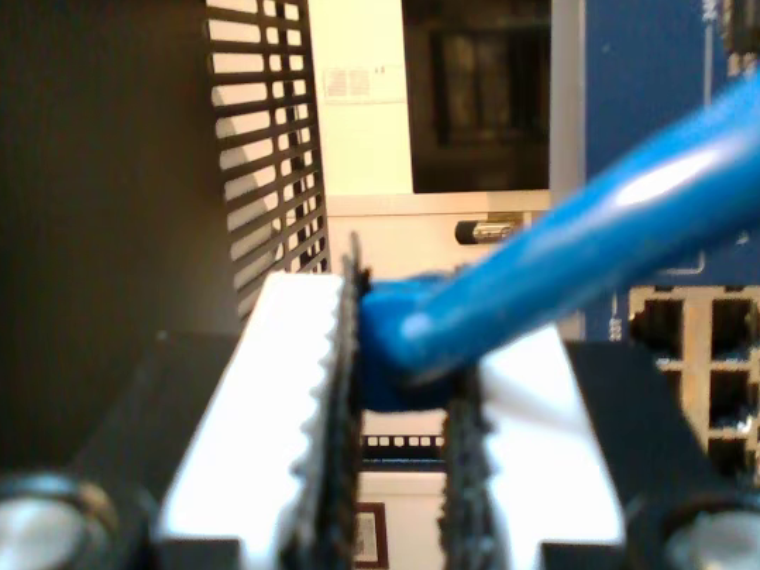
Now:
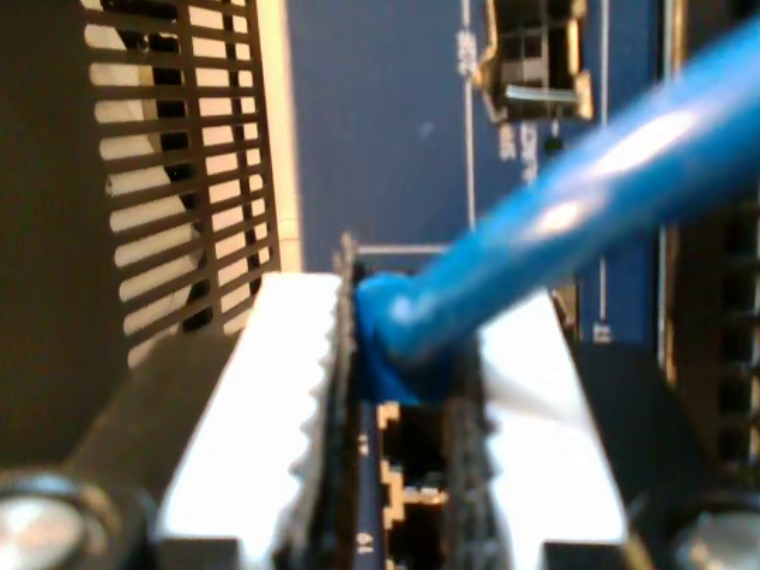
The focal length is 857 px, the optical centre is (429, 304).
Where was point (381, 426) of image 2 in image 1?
hidden
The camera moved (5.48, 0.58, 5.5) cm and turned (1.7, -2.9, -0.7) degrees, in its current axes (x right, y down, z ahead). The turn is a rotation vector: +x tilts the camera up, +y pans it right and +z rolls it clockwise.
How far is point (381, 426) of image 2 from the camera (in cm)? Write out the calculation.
Same point in image 1: hidden, so can't triangulate
Depth ≈ 11.7 cm
